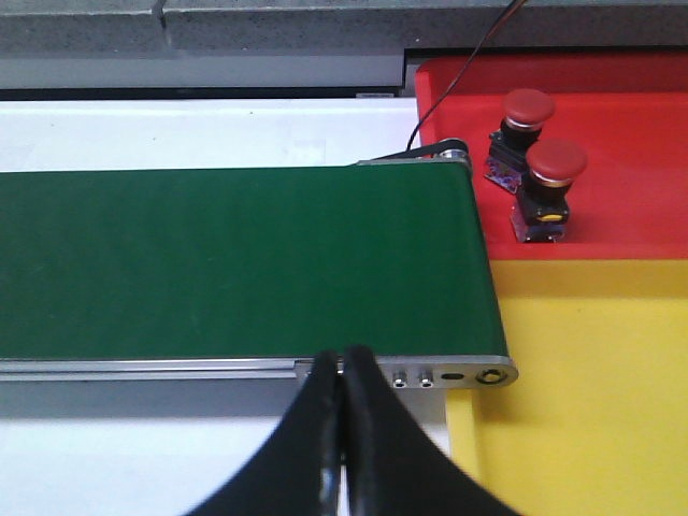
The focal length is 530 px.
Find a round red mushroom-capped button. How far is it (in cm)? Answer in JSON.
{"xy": [527, 106], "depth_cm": 39.2}
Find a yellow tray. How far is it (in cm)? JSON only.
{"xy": [586, 435], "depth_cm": 30.7}
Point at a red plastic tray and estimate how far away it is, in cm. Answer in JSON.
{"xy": [621, 102], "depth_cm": 51.3}
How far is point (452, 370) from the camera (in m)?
0.271
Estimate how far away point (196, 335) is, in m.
0.285
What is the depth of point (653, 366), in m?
0.333
